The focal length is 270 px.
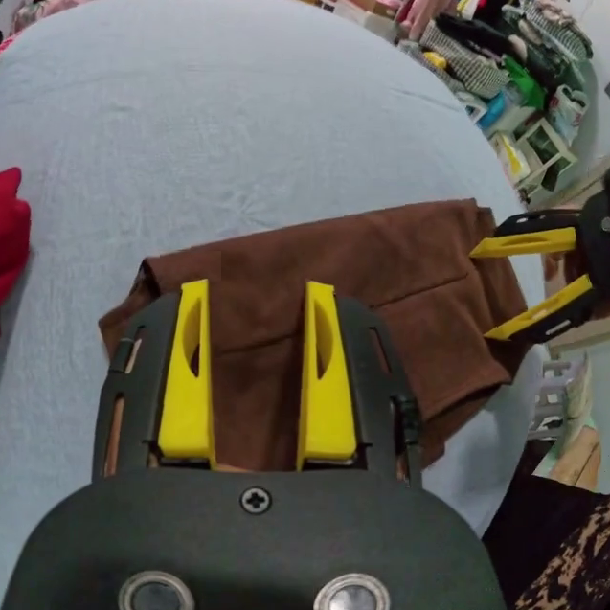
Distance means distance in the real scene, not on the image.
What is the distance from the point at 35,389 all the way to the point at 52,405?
26 millimetres

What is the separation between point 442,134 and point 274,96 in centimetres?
38.1

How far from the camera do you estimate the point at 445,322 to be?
12.63 inches

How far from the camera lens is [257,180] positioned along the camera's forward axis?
31.1cm

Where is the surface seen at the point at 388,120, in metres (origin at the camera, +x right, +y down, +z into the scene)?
(0.175, -0.347, 0.439)

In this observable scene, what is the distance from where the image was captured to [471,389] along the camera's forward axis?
0.31m

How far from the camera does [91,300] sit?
215 millimetres

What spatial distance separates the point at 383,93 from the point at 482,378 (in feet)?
1.87

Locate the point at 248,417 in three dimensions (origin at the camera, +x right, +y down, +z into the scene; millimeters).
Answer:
(-47, 101, 225)

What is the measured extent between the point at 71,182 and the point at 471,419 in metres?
0.62

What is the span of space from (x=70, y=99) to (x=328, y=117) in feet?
1.50

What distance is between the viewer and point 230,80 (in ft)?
1.16

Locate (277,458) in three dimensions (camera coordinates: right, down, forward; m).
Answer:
(-0.021, 0.139, 0.222)

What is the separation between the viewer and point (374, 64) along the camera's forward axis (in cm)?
51.6

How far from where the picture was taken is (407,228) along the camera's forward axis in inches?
12.32

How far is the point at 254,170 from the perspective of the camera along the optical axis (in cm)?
31.3

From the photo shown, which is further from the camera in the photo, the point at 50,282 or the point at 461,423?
the point at 461,423

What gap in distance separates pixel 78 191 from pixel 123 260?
0.13 metres

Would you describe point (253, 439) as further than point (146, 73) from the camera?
No

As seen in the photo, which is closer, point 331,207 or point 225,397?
point 225,397

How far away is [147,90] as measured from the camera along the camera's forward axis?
300mm
